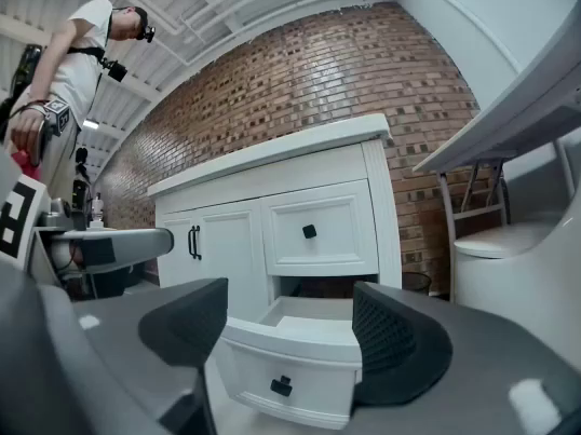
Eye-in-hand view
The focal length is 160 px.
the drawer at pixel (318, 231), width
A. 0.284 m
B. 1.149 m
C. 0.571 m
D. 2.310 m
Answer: A
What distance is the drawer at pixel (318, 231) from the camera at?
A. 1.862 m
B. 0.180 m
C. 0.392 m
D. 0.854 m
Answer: C
